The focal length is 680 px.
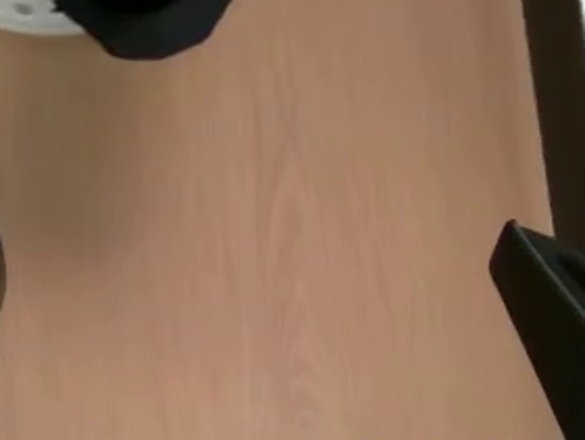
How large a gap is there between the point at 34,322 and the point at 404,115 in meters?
0.439

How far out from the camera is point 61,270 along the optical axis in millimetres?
639

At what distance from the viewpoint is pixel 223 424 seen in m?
0.650

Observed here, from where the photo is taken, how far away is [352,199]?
72.4cm

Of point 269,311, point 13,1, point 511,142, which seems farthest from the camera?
point 511,142

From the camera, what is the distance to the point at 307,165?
71.9 cm

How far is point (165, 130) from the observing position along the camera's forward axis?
68.9 centimetres

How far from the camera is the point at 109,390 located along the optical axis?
630 millimetres

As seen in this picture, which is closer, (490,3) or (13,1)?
(13,1)

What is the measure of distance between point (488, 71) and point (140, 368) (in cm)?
48.9

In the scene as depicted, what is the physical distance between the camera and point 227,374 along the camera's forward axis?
2.164 ft

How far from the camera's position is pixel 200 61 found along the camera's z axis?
2.325ft

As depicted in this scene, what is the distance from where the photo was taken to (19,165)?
2.122 ft

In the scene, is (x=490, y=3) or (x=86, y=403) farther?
(x=490, y=3)

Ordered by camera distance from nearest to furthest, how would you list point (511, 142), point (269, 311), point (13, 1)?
1. point (13, 1)
2. point (269, 311)
3. point (511, 142)

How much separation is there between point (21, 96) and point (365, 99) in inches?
13.98

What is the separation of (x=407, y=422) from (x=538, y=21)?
0.452m

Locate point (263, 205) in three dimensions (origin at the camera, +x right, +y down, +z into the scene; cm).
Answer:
(-3.1, -1.3, 70.0)

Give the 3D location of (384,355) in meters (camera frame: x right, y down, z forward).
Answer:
(0.092, 0.139, 0.701)

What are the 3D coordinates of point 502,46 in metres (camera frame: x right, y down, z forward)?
(0.225, -0.186, 0.794)

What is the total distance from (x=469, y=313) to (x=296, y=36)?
342 millimetres

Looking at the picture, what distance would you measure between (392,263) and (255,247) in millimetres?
145

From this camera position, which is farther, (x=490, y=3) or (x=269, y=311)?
(x=490, y=3)
